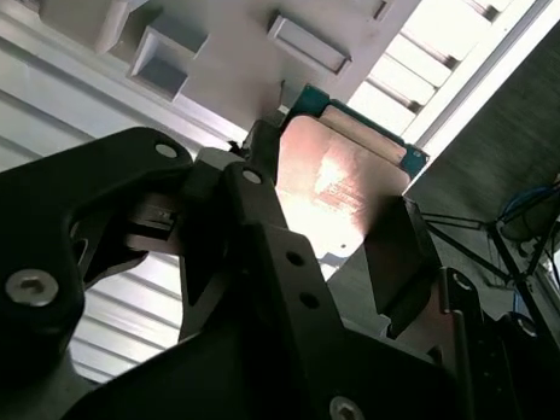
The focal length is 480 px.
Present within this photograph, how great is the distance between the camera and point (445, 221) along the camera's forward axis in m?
1.301

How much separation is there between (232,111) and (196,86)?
3.2 cm

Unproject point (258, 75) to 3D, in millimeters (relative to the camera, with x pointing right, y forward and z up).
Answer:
(-15, 342, 96)

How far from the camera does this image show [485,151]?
1288 mm

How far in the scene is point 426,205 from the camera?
140.2 cm

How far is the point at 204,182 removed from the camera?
111mm

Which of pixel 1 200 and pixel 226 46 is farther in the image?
pixel 226 46

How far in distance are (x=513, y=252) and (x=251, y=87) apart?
51.19 inches

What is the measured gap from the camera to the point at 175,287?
0.471 m

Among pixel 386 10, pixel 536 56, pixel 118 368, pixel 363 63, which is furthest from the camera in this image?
pixel 536 56

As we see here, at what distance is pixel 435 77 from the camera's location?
34.2cm

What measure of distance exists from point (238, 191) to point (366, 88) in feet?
0.885

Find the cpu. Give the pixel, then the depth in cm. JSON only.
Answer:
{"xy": [336, 181], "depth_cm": 14.5}

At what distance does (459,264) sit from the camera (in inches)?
60.67

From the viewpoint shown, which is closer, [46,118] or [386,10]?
[386,10]

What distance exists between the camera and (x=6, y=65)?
0.355m

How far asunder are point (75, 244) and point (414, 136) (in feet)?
1.049

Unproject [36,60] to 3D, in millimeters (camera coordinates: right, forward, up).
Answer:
(-176, 351, 108)
